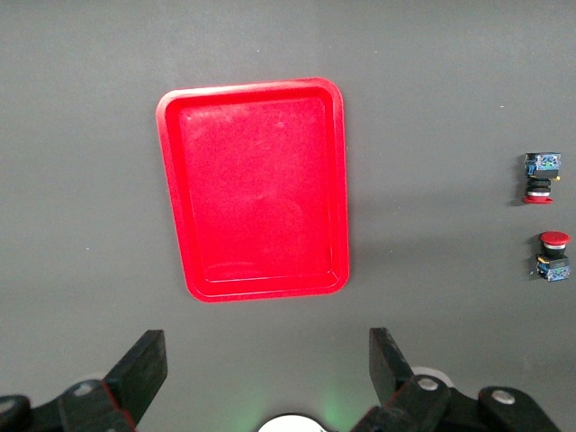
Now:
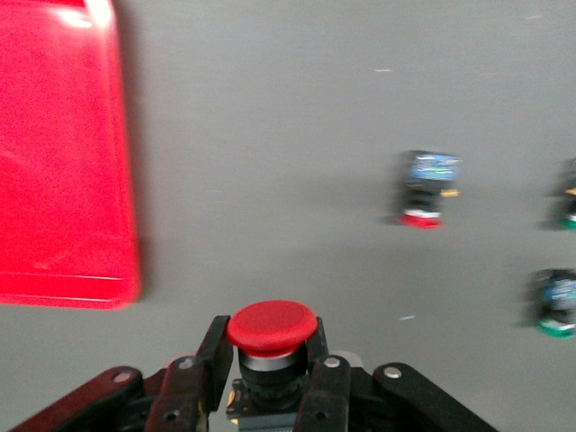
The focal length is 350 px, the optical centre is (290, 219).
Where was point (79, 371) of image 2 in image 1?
[303, 347]
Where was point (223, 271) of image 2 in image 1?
[406, 255]
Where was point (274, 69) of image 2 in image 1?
[435, 120]
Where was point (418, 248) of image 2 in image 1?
[537, 219]
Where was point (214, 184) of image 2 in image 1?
[399, 197]
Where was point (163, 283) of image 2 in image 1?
[365, 270]
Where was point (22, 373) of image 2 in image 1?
[263, 354]
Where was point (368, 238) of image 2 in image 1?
[502, 217]
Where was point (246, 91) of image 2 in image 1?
[418, 136]
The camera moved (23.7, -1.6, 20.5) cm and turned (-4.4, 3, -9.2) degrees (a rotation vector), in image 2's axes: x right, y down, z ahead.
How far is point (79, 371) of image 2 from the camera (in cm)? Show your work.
In image 1: (303, 347)
Lens distortion: small
Without the rotation = (303, 347) rotated by (4.4, -3, 9.2) degrees = (267, 316)
Shift in x = 267 - 79 = 188 px
Pixels from centre = 267 - 290 = -23 px
Depth = (focal length * move right - pixels from centre * move ahead) / shift = (350 * 23.7 - (-23) * 20.5) / 188 = (8295 - (-471.5)) / 188 = 8766.5 / 188 = 46.6 cm
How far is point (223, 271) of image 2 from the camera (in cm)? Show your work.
In image 1: (406, 255)
Lens distortion: small
Without the rotation = (406, 255) rotated by (4.4, -3, 9.2) degrees = (380, 244)
Shift in x = 380 - 223 = 157 px
Pixels from centre = 380 - 290 = 90 px
Depth = (focal length * move right - pixels from centre * move ahead) / shift = (350 * 23.7 - 90 * 20.5) / 157 = (8295 - 1845) / 157 = 6450 / 157 = 41.1 cm
